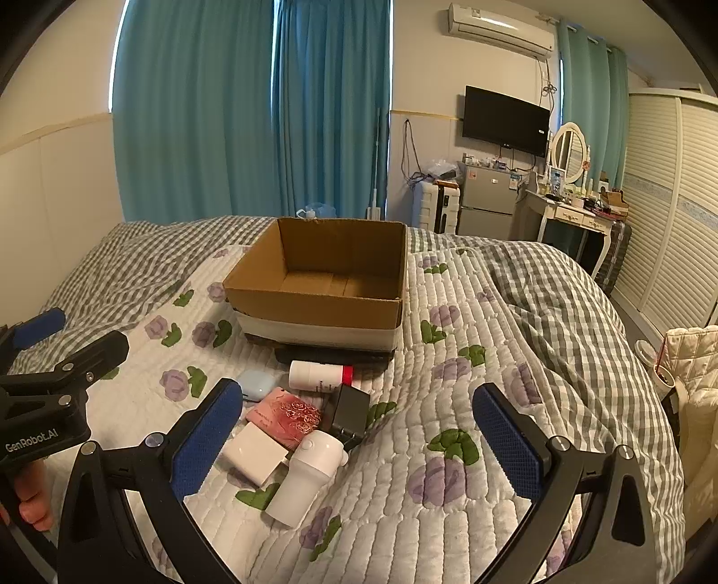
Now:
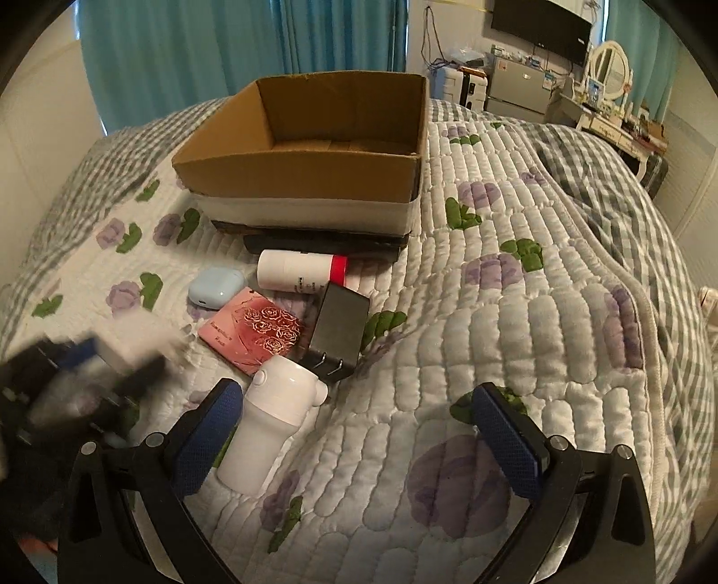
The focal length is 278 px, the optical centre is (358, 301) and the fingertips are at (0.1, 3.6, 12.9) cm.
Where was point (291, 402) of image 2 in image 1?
[326, 460]
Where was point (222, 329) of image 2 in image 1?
[264, 415]
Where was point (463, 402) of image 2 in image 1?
[435, 441]
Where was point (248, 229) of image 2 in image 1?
[274, 343]
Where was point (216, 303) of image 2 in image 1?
[256, 397]
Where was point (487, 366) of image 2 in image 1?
[446, 419]
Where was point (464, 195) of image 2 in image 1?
[434, 317]
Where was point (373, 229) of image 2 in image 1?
[370, 347]
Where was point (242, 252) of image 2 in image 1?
[270, 360]
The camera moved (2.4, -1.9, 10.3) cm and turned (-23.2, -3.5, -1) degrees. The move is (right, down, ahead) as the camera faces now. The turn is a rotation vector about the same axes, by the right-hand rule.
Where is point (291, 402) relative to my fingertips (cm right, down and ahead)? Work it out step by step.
In image 1: (326, 460)
Lens distortion: too large to triangulate
Depth ~ 15.9 cm
Right of the camera ~ -4.2 cm
Down from the camera ~ 6.2 cm
From the fingertips = (right, down, depth) - fingertips = (-4.2, 6.2, 15.9) - (0.1, 3.6, 12.9) = (-4.3, 2.6, 3.0) cm
If I closed now, would that point be between the fingertips? no
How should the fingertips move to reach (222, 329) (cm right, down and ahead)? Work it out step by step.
In image 1: (264, 415)
Lens distortion: noticeable, but triangulation still works here
With the camera's turn undone = (264, 415) rotated by (23.2, 3.5, 1) degrees = (288, 294)
Shift in x = 288 - 222 = 66 px
Pixels from centre = 288 - 358 = -70 px
Depth = (focal length * move right - pixels from centre * move ahead) / shift = (278 * 2.4 - (-70) * 10.3) / 66 = (667.2 - (-721)) / 66 = 1388.2 / 66 = 21.0 cm
Right of the camera ~ -11.3 cm
Down from the camera ~ 2.3 cm
From the fingertips = (right, down, depth) - fingertips = (-11.3, 2.3, 21.0) - (0.1, 3.6, 12.9) = (-11.4, -1.3, 8.1) cm
If I closed now, would that point be between the fingertips? no
